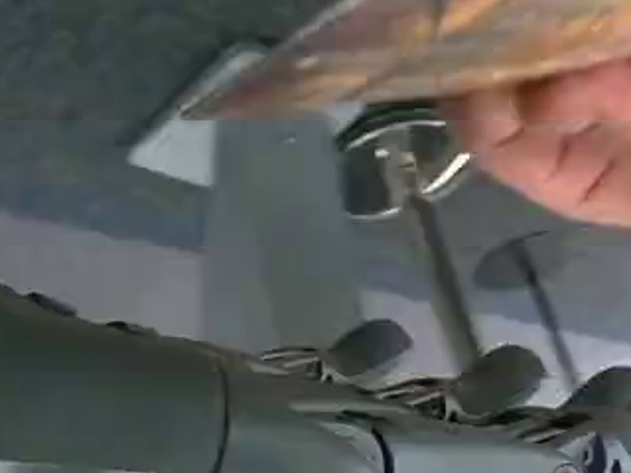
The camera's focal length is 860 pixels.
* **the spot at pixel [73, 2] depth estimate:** 4.3 feet
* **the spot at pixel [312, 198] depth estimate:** 4.8 feet
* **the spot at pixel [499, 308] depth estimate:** 8.5 feet
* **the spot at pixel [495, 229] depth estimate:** 7.2 feet
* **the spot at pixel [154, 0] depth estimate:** 4.4 feet
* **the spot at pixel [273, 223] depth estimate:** 4.4 feet
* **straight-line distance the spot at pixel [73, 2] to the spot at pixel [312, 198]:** 1.5 feet
